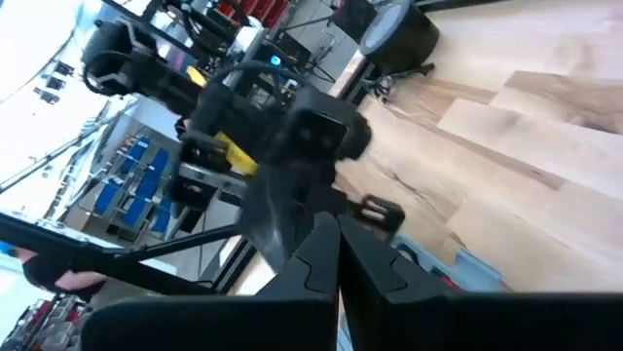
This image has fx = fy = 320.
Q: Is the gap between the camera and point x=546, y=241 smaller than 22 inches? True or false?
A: true
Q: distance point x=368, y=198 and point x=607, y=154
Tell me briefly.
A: ~7.0 inches
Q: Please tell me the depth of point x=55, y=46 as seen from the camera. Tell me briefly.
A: Maybe 126.0 inches.
